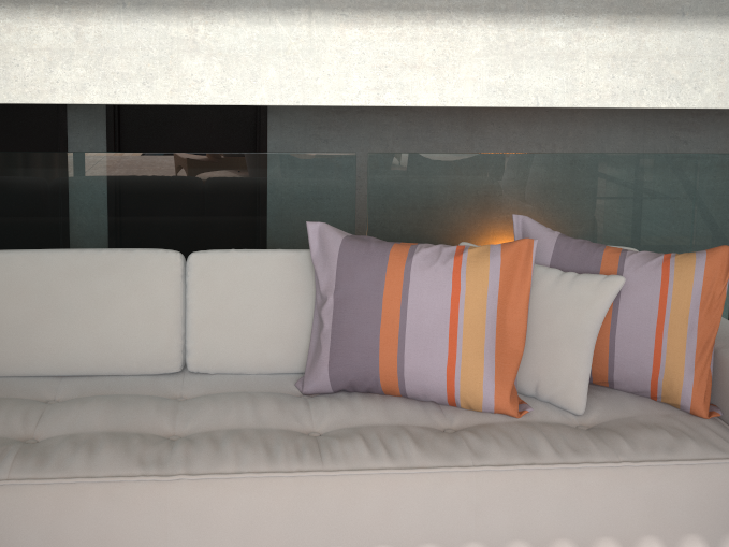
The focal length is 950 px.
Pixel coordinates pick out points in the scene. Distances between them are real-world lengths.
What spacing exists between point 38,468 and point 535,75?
2130mm

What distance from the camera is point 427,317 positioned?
2.70 m

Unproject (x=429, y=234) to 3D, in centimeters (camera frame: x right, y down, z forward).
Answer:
(27, -16, 401)

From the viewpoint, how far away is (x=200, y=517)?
2306 mm

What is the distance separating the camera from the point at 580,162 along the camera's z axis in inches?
158

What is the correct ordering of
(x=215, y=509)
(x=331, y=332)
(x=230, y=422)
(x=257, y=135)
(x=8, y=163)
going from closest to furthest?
(x=215, y=509), (x=230, y=422), (x=331, y=332), (x=8, y=163), (x=257, y=135)

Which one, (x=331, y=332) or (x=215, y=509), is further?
(x=331, y=332)

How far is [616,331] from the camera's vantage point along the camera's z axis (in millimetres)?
2810

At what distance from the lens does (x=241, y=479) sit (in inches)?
91.1

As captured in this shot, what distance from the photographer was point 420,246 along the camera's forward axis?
281cm

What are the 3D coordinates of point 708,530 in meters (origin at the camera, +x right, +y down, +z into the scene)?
(0.86, 0.64, 2.49)

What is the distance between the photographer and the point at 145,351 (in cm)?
292

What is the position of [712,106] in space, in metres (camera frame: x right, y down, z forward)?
(1.28, -0.62, 3.51)

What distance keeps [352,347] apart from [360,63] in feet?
3.59

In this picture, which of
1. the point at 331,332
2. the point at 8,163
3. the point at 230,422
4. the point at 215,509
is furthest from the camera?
the point at 8,163

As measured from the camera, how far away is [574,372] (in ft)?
9.01

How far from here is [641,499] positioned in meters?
2.45

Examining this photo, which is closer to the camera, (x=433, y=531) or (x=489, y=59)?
(x=433, y=531)

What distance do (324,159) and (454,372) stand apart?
147 centimetres

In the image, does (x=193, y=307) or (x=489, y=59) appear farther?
(x=489, y=59)

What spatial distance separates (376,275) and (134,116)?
106 inches

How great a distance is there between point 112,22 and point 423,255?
137cm

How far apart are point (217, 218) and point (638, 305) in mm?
1791
